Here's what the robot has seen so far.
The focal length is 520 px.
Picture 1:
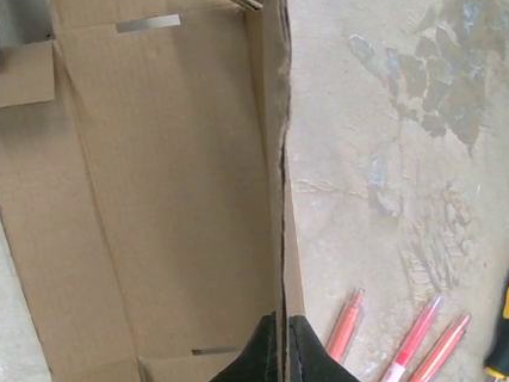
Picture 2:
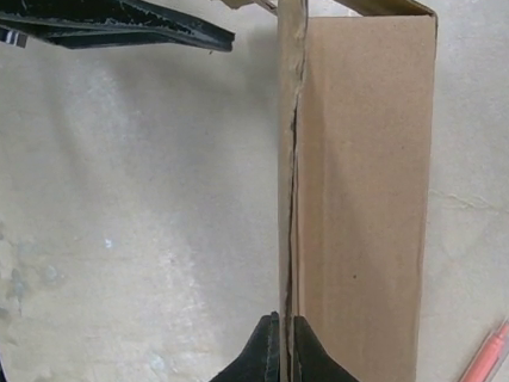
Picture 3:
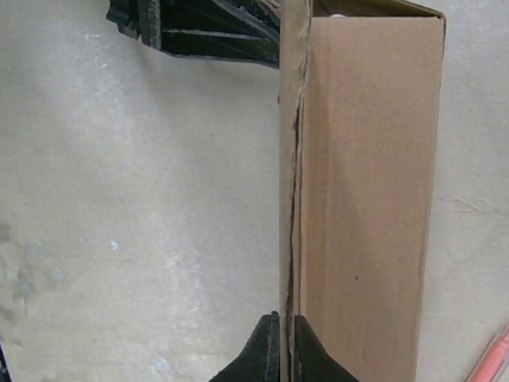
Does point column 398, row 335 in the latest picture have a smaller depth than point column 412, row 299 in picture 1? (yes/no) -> yes
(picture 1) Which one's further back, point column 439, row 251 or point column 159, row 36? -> point column 439, row 251
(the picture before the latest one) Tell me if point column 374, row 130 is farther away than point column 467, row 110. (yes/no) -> no
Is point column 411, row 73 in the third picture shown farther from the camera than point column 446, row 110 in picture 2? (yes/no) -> no
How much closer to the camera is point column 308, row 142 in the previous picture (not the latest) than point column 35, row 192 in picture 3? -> 14.2 centimetres
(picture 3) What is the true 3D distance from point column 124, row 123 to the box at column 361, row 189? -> about 18.2 centimetres
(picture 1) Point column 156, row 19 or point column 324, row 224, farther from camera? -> point column 324, row 224
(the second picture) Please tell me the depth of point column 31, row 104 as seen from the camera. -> about 33.2 centimetres
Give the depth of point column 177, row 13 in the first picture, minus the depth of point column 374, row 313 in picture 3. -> 3.8 centimetres
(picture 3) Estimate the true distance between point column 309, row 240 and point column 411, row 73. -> about 7.2 centimetres
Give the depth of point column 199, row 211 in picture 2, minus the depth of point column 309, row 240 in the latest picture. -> 12.5 centimetres
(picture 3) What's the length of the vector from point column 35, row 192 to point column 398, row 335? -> about 24.5 centimetres
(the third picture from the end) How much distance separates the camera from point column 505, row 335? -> about 34.5 centimetres
